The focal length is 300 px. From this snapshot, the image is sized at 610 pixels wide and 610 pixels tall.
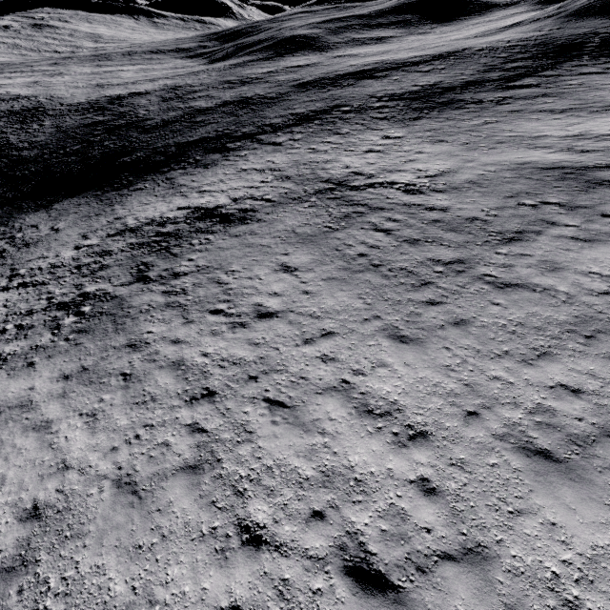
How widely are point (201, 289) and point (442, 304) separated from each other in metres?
10.2

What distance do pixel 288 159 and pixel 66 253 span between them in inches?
739

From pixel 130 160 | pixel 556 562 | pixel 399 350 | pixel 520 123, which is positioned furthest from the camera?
pixel 130 160

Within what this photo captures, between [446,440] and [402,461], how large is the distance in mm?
1108

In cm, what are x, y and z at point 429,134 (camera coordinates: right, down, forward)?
(968, -1324, 2373)

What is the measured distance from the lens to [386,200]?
16.8m

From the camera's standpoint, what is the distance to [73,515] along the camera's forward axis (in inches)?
284

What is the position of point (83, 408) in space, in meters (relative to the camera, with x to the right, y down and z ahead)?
(-7.21, 3.36, 9.92)

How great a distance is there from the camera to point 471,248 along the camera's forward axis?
39.7ft

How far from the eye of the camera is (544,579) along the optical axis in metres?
4.88

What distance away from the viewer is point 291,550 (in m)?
5.80

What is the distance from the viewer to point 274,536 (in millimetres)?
6031

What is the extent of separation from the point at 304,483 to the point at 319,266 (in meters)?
8.75

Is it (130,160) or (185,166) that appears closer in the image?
(185,166)

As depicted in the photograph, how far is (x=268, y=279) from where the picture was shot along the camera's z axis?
1343cm

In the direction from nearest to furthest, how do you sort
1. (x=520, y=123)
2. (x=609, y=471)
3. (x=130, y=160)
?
(x=609, y=471) < (x=520, y=123) < (x=130, y=160)

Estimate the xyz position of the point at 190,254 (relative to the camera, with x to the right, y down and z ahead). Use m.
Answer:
(-6.50, -2.88, 17.25)

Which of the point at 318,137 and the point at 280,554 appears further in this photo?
the point at 318,137

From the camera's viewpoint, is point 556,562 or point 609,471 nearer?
point 556,562

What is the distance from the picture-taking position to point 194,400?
9.13 meters

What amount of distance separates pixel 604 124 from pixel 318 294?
22929 millimetres

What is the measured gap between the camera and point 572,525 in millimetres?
5316

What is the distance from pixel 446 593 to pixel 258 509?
3.62 meters
